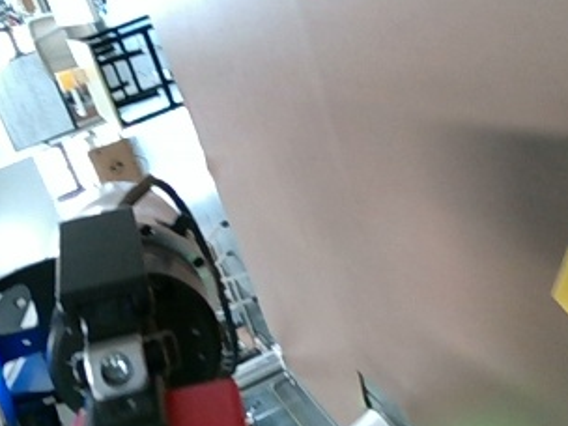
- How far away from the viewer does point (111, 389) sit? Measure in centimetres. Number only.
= 18.5
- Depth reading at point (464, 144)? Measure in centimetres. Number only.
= 54.7
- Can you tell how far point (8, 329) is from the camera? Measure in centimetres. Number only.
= 32.9
